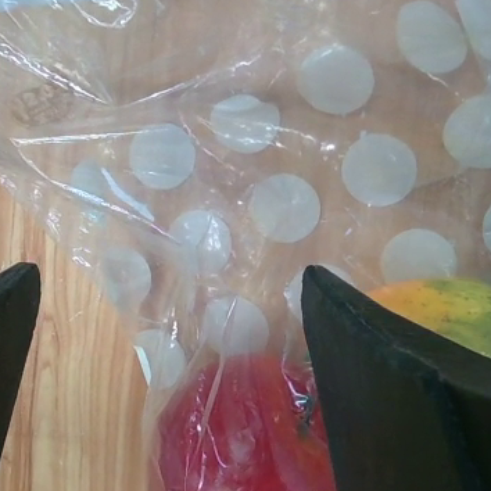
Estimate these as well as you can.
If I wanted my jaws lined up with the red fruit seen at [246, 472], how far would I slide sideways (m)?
0.024 metres right.

